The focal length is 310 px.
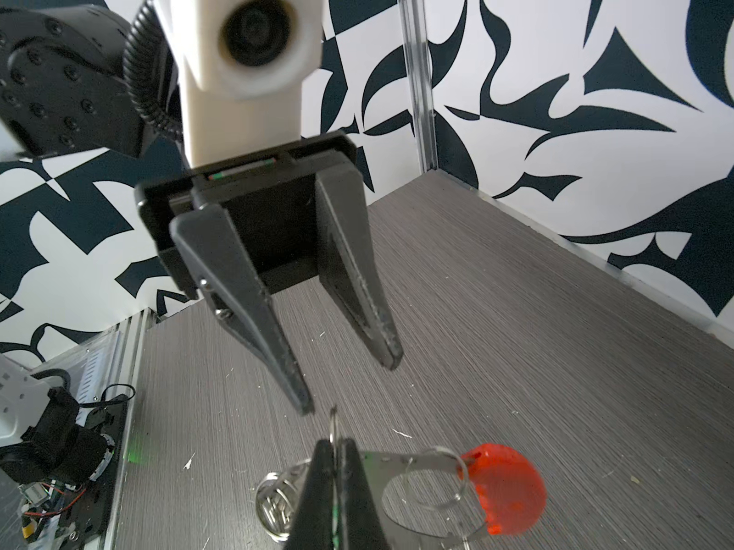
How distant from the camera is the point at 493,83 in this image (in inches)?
19.72

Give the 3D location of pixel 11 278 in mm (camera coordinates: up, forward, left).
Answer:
(-6, 503, 647)

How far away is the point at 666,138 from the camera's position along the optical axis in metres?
0.350

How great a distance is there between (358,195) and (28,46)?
0.544 feet

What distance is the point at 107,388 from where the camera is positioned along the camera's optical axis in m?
0.481

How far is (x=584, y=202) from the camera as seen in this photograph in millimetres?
461

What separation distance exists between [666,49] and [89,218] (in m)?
0.809

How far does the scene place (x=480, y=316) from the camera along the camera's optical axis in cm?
43.6

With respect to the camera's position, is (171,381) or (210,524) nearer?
(210,524)

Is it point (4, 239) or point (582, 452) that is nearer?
point (582, 452)

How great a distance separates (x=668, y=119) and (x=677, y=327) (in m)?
0.206

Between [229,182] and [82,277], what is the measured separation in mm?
658

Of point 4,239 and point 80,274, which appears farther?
point 80,274

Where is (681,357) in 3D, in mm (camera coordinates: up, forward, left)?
(-79, 348, -323)

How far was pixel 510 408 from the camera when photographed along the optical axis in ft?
1.152

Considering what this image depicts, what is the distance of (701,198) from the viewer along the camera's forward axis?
1.142 feet

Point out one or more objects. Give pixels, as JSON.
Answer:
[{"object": "small silver rings", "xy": [275, 502]}, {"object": "little silver split ring", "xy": [333, 423]}]

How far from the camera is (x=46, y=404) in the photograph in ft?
1.131
